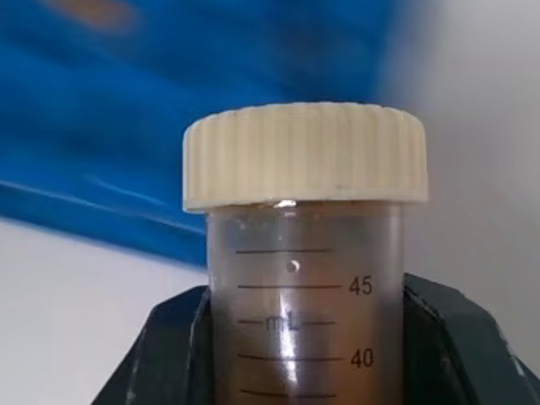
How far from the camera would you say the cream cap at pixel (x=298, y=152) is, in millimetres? It's about 77 mm away.
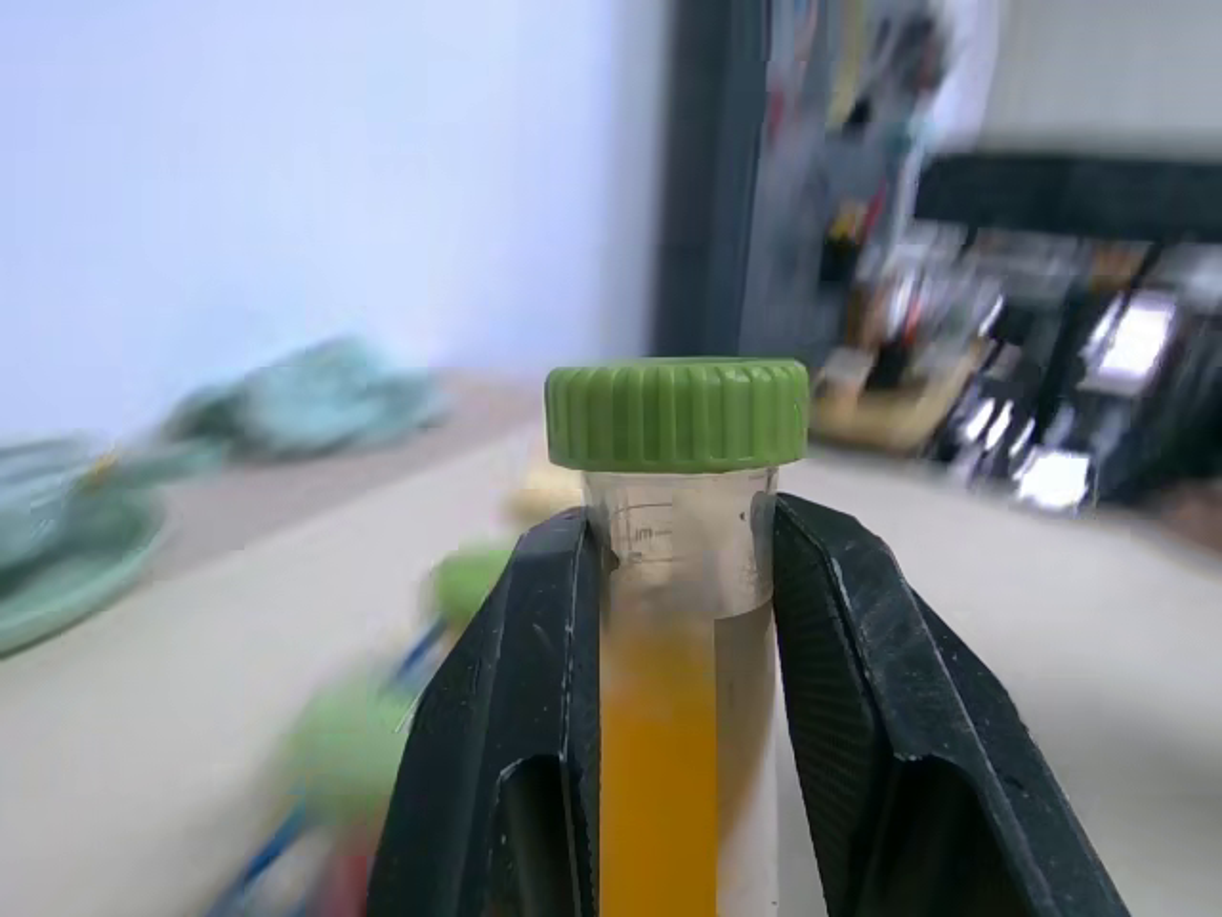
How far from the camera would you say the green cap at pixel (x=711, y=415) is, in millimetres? It's about 82 mm away.
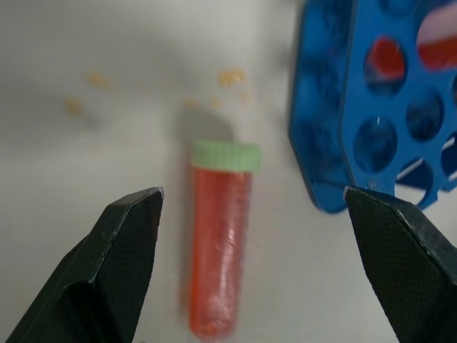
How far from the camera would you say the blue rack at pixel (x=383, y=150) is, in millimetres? It's about 152 mm away.
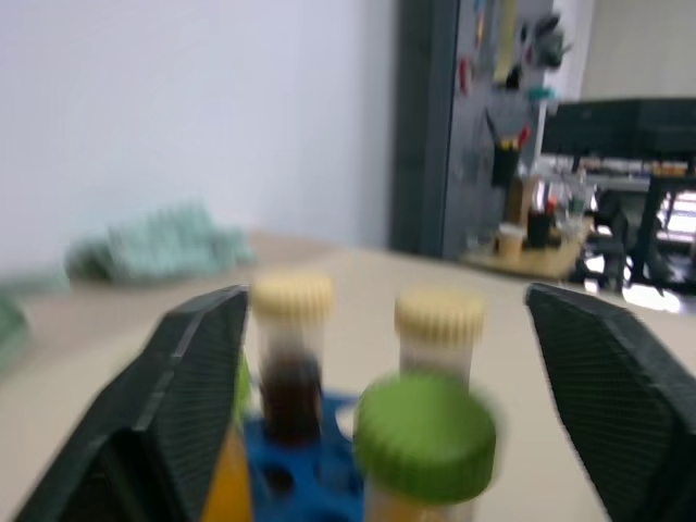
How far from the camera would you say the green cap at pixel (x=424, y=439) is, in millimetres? It's about 82 mm away.
